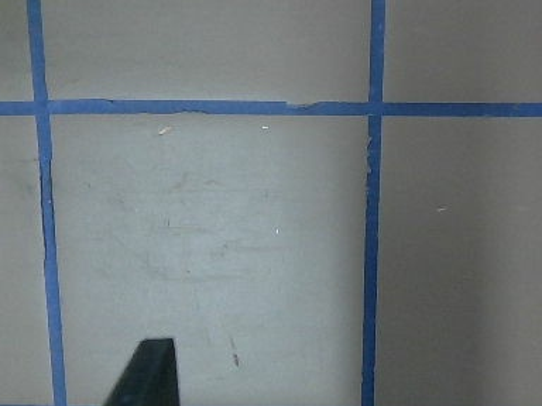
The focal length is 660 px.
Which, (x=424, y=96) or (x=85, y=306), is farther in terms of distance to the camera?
(x=85, y=306)

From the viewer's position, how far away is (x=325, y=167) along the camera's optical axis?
1.572 feet

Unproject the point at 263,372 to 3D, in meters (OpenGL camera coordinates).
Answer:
(-0.006, -0.131, -0.516)

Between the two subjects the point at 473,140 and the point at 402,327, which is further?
the point at 402,327

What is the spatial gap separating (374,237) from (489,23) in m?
0.174

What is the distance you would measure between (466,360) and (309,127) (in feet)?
0.709

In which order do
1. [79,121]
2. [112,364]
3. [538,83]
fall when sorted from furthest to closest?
[112,364], [79,121], [538,83]

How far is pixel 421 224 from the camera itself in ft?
1.582

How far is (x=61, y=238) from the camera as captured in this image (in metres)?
0.506

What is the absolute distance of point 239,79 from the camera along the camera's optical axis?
47.1 centimetres

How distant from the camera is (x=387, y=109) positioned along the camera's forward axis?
0.467 m

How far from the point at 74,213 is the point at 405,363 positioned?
27.4cm

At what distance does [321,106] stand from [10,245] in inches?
9.97

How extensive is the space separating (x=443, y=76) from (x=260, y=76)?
0.130 metres

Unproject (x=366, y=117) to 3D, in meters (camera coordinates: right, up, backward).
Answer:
(0.068, 0.061, -0.469)

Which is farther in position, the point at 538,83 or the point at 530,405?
the point at 530,405

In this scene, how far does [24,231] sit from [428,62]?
320 millimetres

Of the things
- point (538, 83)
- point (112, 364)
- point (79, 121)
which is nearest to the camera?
point (538, 83)

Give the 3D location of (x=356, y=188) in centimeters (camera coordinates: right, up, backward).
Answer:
(6.3, 1.1, -48.0)

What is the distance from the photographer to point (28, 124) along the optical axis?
490mm

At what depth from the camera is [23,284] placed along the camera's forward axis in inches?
20.30

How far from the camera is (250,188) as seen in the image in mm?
487

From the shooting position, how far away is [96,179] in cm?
49.5
